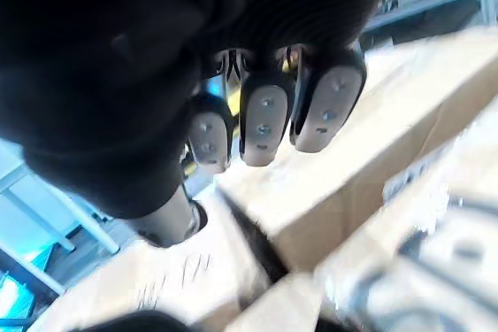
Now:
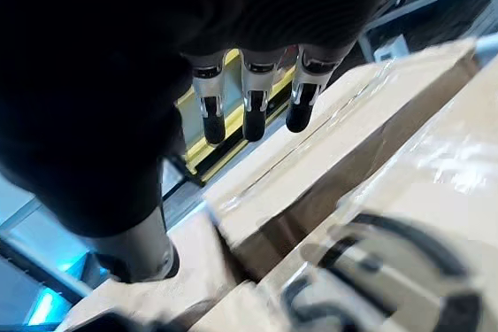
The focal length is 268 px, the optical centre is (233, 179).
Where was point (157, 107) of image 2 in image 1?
on the gripper
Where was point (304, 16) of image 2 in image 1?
on the gripper
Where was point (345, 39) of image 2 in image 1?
on the gripper
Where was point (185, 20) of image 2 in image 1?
on the gripper
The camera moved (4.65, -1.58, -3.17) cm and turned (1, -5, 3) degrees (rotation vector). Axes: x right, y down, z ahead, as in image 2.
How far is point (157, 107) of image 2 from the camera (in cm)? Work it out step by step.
Match in image 1: it moves with the camera, so can't triangulate
Depth by eye ≈ 6.0 cm
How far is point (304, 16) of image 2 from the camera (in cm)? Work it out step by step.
Match in image 1: it moves with the camera, so can't triangulate
Depth by eye ≈ 6.5 cm
